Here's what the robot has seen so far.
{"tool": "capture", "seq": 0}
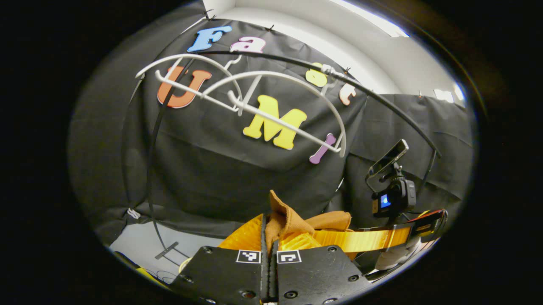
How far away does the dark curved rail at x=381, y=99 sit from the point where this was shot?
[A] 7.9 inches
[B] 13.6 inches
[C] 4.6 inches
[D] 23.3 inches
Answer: A
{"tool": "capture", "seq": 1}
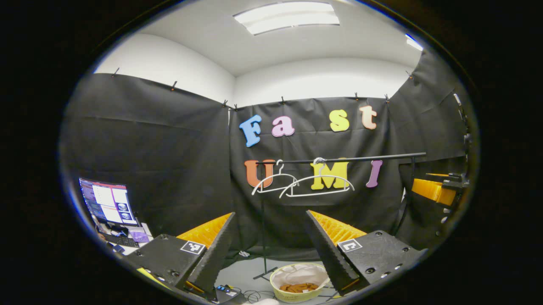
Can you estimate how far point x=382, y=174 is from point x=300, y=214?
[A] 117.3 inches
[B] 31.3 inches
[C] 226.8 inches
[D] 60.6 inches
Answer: B
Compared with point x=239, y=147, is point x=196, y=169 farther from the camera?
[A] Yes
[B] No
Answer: B
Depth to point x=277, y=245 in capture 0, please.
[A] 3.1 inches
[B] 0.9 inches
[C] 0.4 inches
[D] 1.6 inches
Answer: A
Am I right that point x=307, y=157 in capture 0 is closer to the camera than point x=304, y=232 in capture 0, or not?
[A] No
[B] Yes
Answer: A
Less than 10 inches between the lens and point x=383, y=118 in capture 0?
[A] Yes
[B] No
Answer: B
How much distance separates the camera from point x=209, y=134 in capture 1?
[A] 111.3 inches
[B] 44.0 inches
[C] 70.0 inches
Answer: B
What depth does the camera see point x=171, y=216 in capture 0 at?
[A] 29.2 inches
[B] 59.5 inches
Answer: A
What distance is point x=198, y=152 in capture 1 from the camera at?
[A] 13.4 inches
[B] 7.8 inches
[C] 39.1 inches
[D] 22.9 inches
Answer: C
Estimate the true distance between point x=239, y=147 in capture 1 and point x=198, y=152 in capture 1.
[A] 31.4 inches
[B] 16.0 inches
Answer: B
